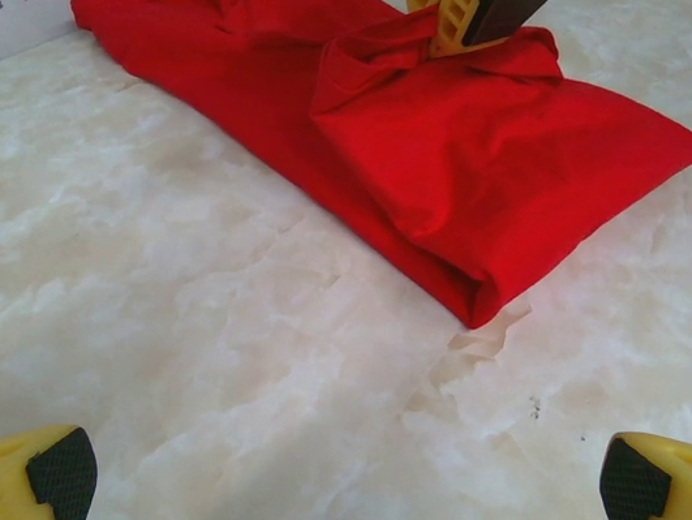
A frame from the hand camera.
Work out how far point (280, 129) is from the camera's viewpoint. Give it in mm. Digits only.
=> 318
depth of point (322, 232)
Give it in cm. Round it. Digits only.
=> 28
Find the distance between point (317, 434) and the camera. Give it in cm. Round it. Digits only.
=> 21
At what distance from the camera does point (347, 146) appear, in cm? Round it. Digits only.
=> 26
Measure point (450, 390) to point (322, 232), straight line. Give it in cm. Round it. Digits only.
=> 11
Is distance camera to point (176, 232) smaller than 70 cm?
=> Yes.
